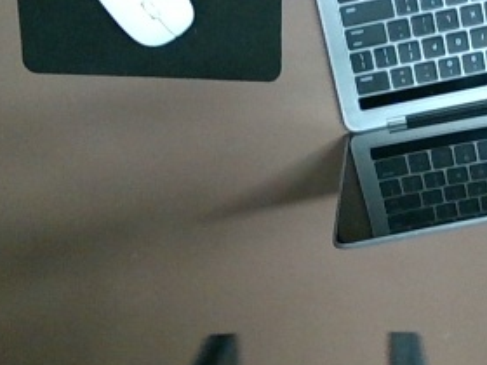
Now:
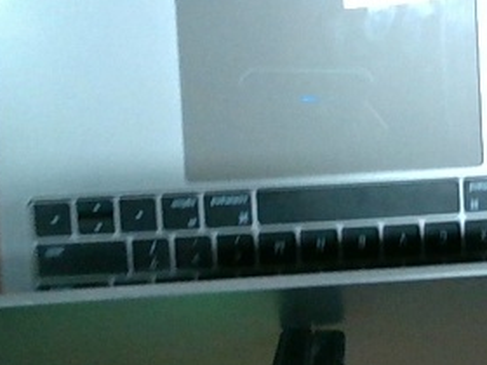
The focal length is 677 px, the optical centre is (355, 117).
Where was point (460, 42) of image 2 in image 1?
out of view
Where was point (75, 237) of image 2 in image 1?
out of view
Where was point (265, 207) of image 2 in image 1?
out of view
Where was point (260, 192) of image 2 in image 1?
out of view
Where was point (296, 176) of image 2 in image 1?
out of view
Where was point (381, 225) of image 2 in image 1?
out of view
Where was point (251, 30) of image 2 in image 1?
out of view
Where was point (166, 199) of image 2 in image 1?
out of view
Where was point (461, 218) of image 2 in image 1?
out of view
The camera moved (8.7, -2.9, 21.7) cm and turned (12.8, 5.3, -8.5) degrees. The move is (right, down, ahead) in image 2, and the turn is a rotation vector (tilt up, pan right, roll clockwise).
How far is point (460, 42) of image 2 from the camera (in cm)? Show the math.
In image 1: out of view, so can't triangulate
Depth: about 30.8 cm
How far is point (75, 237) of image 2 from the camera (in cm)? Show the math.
In image 1: out of view, so can't triangulate
Depth: about 30.0 cm
